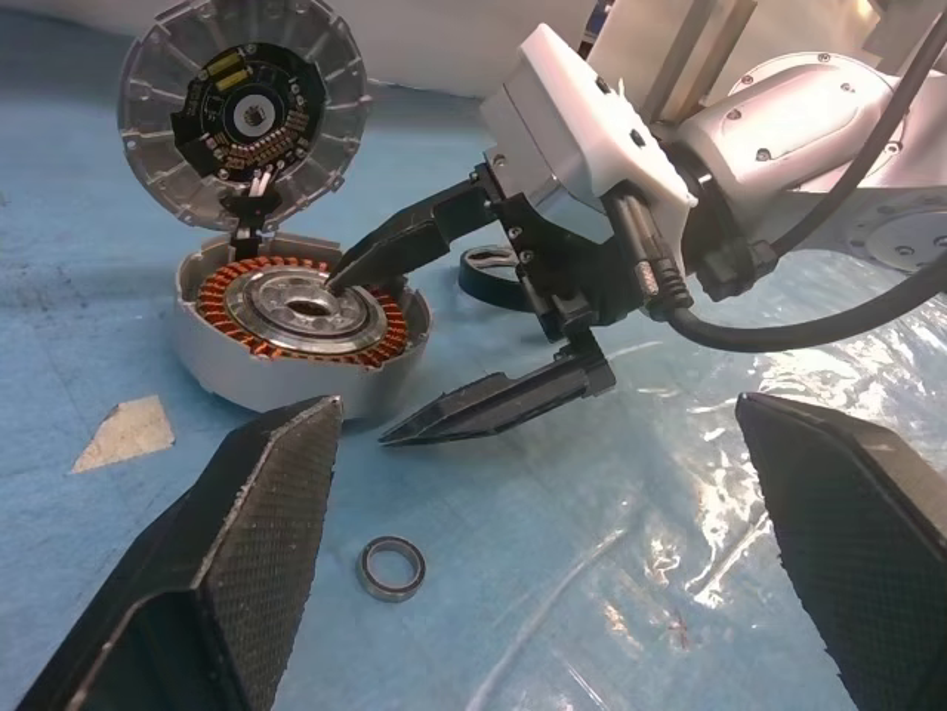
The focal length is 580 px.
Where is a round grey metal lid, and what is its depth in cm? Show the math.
Pixel: (241, 89)
Opposite edges: (119, 115), (366, 115)
Span in the image = 366 - 119 = 247 px
Actual span ≈ 8.8 cm
Depth = focal length · actual span / span in the image = 580 · 8.8 / 247 = 20.7 cm
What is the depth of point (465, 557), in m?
0.187
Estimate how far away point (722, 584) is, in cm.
21.0
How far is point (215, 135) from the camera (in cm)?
20.2
